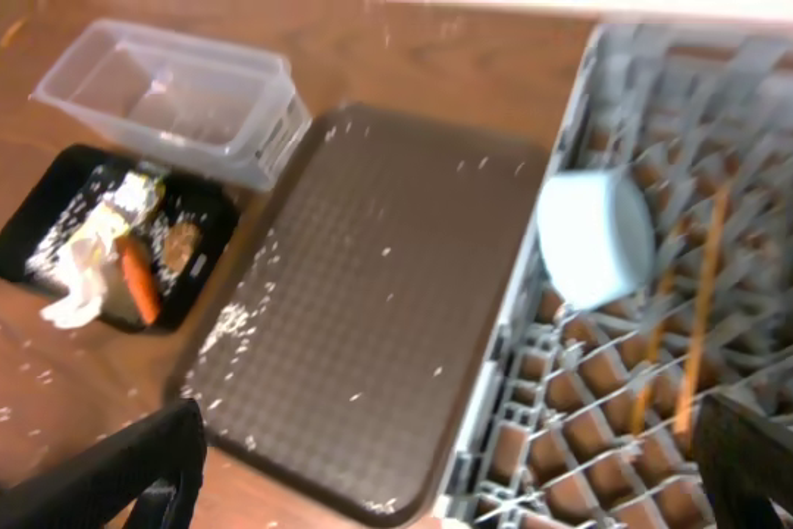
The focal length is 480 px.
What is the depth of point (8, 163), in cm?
67.1
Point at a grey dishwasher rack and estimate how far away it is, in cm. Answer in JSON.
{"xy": [574, 118], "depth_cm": 43.5}
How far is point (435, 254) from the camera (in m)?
0.50
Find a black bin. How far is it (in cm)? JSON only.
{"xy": [16, 257], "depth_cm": 58.2}
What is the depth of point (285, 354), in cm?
48.1
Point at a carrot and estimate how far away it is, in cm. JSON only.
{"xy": [138, 279], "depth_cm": 52.1}
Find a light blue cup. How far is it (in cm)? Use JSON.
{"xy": [596, 235], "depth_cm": 34.8}
